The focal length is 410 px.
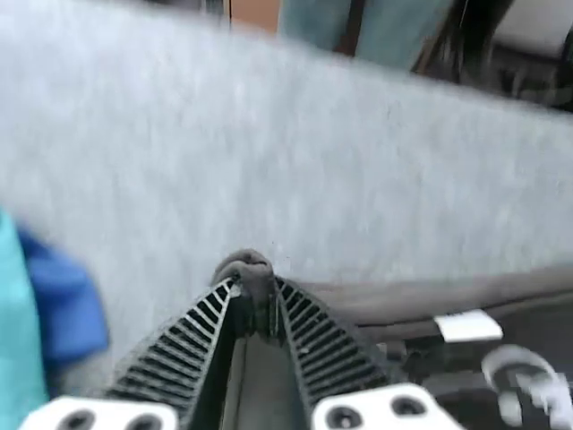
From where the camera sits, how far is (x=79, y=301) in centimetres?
20.7

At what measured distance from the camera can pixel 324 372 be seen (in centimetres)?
8.5

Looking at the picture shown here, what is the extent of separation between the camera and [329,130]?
28.4 cm

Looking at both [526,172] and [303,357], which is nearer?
[303,357]

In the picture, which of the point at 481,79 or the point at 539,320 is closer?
the point at 539,320

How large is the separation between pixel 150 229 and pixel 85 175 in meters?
0.057

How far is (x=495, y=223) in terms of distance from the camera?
256 millimetres

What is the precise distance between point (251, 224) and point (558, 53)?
1.430 metres

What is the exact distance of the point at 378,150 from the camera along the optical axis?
0.914 ft

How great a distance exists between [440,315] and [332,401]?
0.151 metres

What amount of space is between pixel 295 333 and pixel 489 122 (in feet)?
0.885

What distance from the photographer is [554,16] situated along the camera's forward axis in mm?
1181

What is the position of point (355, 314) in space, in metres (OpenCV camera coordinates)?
(0.038, 0.050, 0.198)

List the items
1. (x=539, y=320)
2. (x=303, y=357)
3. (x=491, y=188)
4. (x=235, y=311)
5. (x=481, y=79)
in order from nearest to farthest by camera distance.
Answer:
(x=303, y=357)
(x=235, y=311)
(x=539, y=320)
(x=491, y=188)
(x=481, y=79)

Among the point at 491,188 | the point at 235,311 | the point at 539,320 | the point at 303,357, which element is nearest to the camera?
the point at 303,357

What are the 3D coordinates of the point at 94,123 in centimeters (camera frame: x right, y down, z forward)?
(-12.0, -5.9, 27.0)

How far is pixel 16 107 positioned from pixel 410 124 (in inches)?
10.60

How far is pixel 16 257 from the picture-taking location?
0.609 feet

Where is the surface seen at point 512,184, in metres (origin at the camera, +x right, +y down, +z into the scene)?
(0.157, -0.019, 0.273)

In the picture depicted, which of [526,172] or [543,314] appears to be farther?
[526,172]

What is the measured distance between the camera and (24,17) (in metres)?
0.312

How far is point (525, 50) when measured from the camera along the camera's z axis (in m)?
1.292

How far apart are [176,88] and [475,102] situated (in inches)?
8.73
